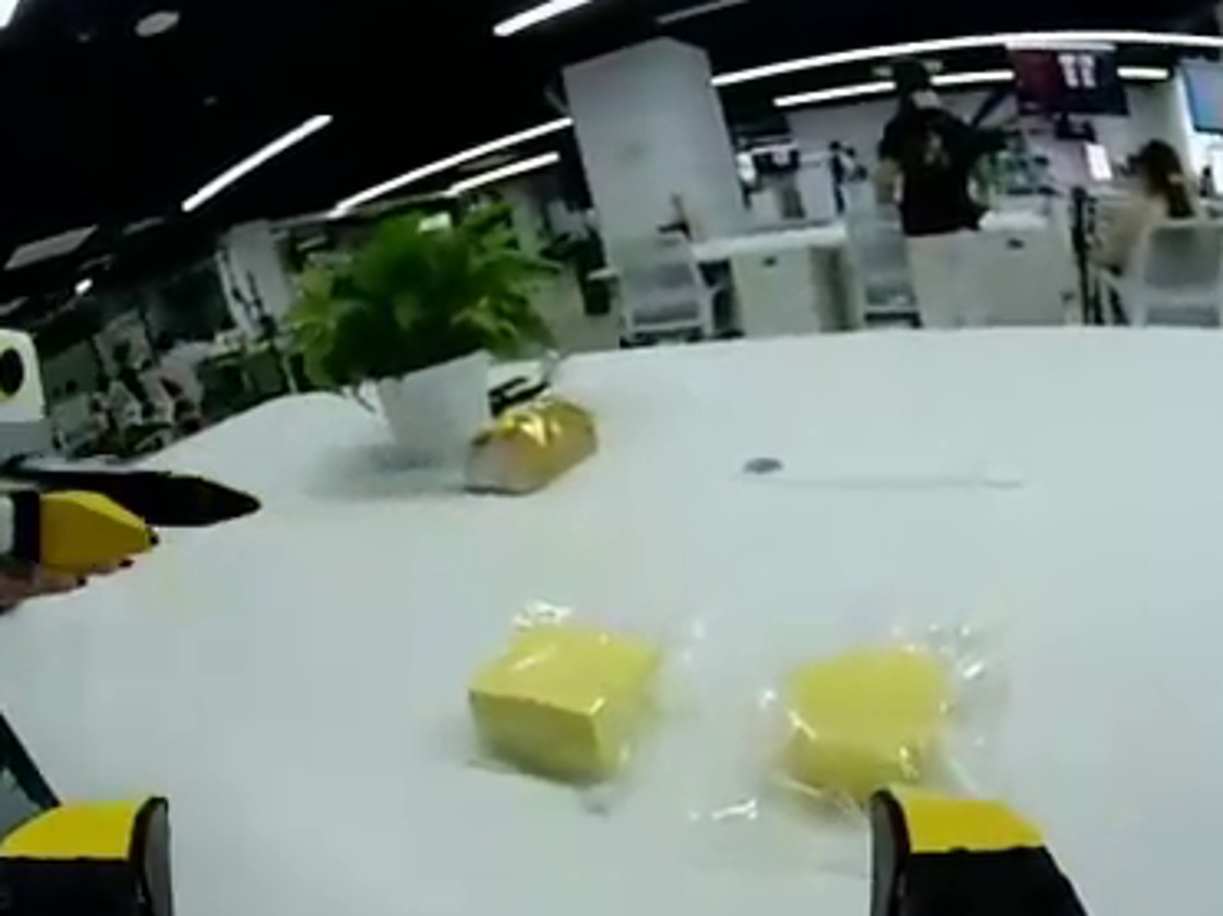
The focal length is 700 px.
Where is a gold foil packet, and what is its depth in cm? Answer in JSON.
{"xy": [532, 443], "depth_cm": 73.4}
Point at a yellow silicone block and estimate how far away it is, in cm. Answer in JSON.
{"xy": [562, 700], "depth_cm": 33.8}
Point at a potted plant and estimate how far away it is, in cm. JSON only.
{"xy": [423, 304], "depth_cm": 81.9}
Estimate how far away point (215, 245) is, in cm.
511.2
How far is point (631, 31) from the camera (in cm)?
462.2
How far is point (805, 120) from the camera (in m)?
4.711
